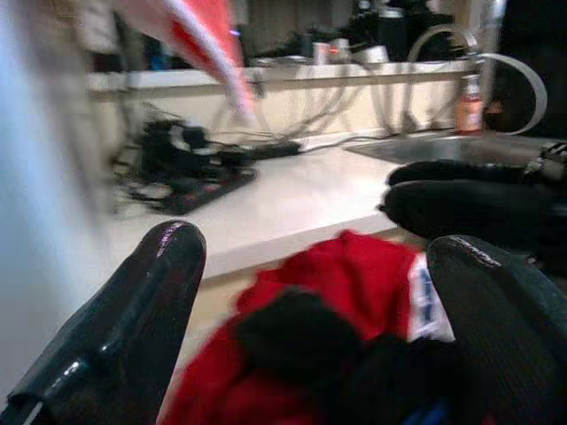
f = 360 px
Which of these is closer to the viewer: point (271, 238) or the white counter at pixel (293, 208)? Point (271, 238)
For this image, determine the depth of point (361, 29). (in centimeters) Roughly 86.5 centimetres
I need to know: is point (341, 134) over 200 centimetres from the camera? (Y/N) N
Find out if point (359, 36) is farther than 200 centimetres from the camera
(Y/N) N
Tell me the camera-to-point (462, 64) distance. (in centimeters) Roughly 96.8 centimetres
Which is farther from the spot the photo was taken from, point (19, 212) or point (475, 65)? Point (475, 65)
